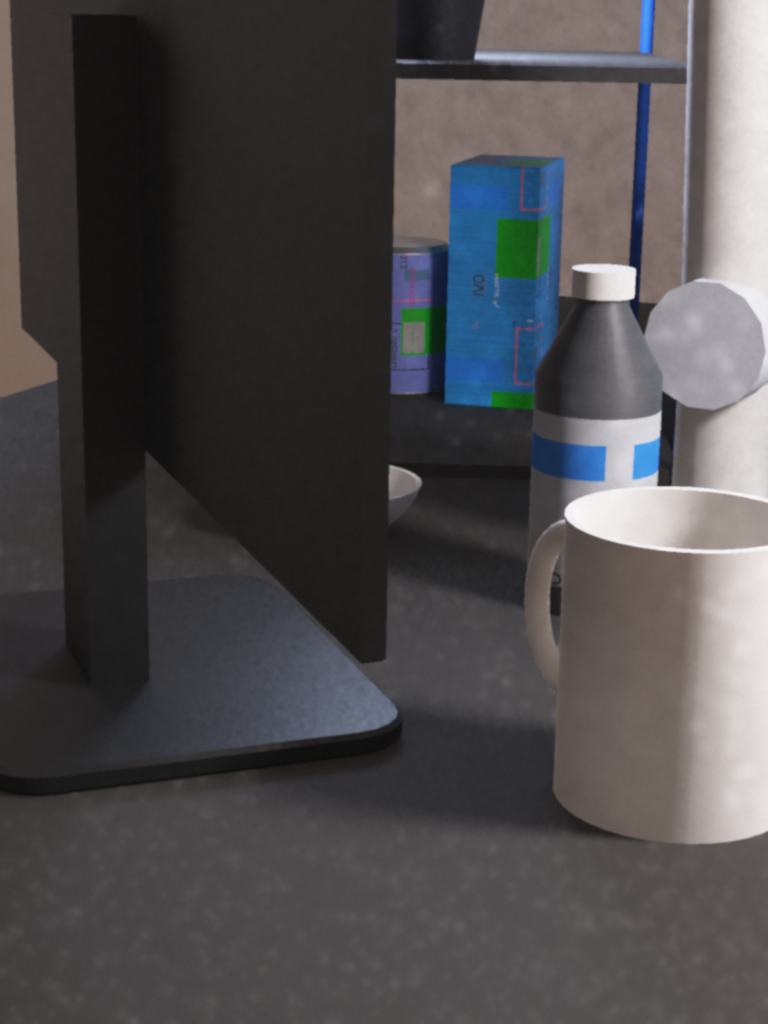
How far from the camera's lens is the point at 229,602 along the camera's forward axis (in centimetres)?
87.4

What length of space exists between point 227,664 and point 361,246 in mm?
342

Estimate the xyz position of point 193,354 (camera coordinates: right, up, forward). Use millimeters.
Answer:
(-69, 57, 664)

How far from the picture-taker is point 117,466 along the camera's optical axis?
743 millimetres

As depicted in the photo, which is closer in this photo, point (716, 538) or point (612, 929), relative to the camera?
point (612, 929)

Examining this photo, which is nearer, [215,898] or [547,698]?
[215,898]

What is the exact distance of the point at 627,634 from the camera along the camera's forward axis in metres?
0.639

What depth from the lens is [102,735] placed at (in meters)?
0.713

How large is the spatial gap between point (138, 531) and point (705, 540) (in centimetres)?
22.9

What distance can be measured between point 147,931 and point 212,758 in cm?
12.2

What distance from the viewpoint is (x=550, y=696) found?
789mm

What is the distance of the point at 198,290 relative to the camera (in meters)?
0.650

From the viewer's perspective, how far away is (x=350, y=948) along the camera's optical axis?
1.887 feet

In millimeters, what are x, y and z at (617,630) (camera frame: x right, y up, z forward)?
(82, -41, 641)

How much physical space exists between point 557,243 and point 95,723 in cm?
73.3

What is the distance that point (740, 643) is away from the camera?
0.634m

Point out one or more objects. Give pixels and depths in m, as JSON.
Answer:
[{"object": "mug", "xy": [658, 661], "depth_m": 0.636}]

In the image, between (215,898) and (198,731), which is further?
(198,731)
